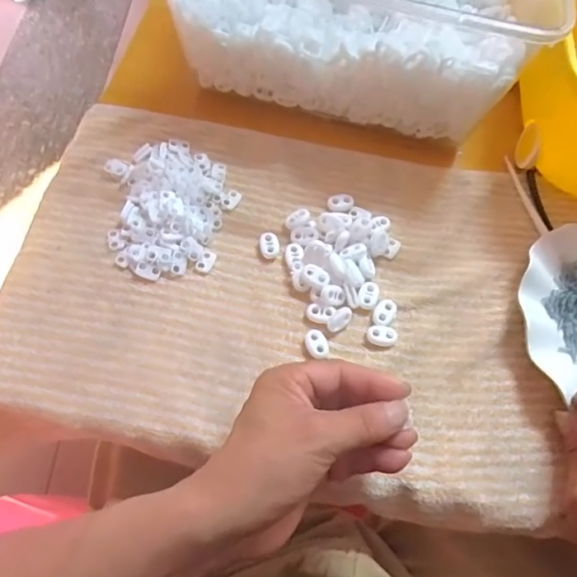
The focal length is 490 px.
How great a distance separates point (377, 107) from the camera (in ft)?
1.40

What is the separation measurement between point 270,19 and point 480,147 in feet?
0.73

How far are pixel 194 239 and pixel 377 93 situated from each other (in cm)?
19.4

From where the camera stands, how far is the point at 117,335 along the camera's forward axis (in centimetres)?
36.1

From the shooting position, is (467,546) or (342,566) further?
(467,546)

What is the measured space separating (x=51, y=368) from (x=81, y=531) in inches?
5.33

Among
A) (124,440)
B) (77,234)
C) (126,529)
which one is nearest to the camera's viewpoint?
(126,529)

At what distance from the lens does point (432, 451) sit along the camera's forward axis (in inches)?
13.39

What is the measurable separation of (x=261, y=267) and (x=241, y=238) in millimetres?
31

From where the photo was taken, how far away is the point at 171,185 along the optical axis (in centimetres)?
40.4

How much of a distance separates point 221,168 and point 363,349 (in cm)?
19.8

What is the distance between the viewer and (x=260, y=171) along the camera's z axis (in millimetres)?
432

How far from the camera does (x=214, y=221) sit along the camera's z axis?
0.41 m

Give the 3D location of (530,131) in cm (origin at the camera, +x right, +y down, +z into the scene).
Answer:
(21.4, -13.9, 43.7)

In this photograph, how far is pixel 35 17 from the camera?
128.0 centimetres

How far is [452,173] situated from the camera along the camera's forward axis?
44.3 cm

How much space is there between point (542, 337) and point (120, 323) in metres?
0.31

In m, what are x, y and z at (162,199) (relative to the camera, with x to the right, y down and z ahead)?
(-0.100, -0.071, 0.394)

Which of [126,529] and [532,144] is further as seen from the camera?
[532,144]

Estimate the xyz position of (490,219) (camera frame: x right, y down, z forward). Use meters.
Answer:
(0.174, -0.059, 0.425)

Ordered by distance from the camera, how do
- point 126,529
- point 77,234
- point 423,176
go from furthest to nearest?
point 423,176, point 77,234, point 126,529

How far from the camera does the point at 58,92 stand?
45.04 inches

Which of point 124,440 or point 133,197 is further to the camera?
point 133,197
